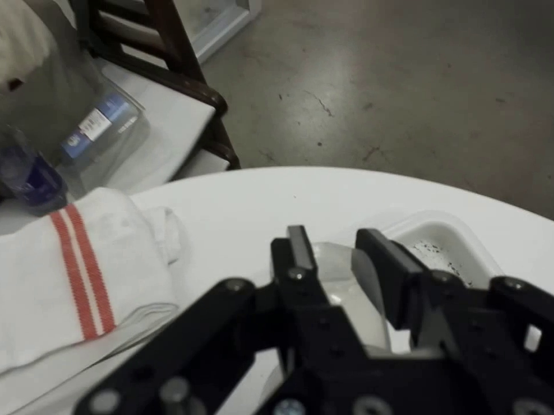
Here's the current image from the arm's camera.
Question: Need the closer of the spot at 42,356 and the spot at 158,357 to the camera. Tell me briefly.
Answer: Looks like the spot at 158,357.

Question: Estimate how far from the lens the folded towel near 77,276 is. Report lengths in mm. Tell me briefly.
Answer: It's about 350 millimetres away.

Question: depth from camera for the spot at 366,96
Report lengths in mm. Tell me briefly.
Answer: It's 1466 millimetres away.

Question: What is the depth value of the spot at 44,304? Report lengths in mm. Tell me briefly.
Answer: It's about 338 millimetres away.

